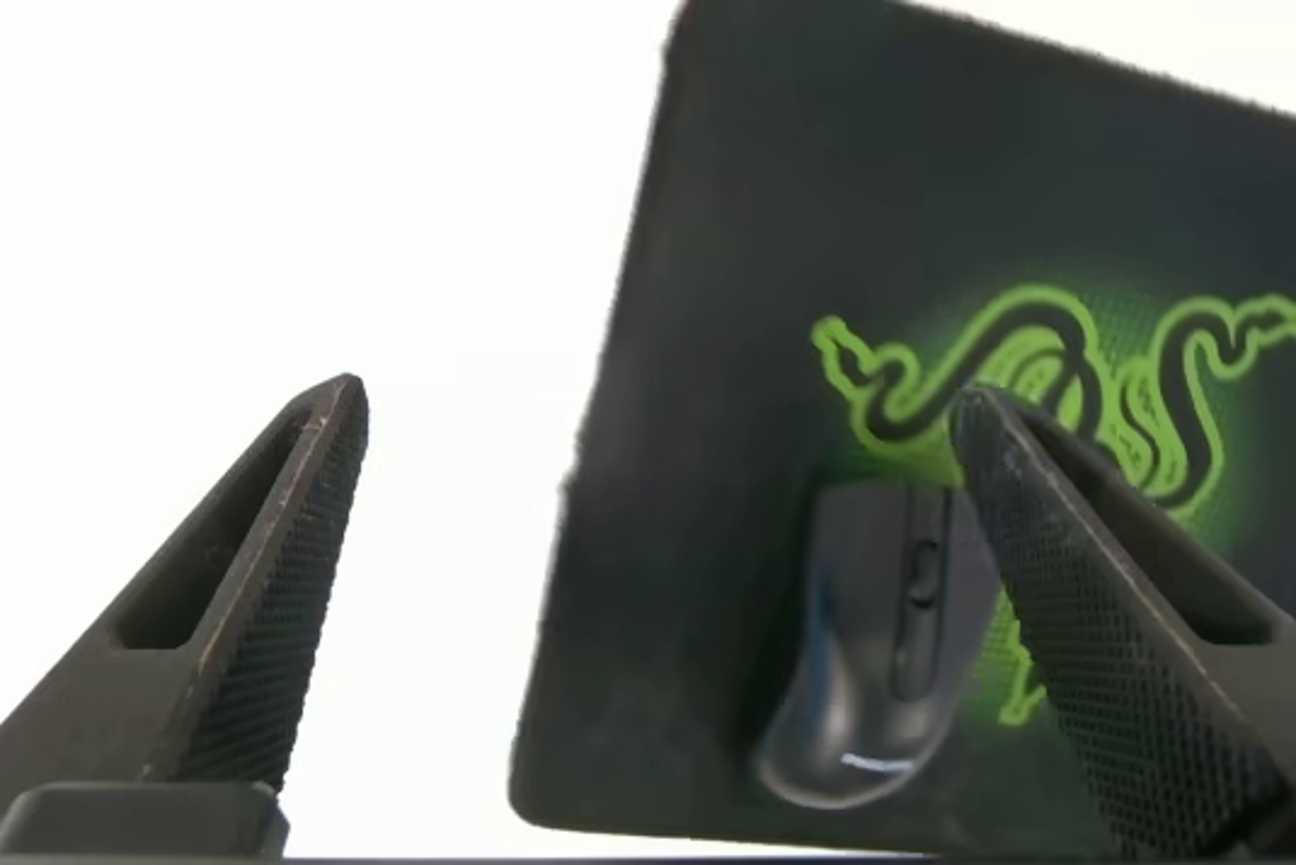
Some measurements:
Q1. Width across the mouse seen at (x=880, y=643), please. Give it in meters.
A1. 0.047

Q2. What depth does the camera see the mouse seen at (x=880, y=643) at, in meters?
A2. 0.203

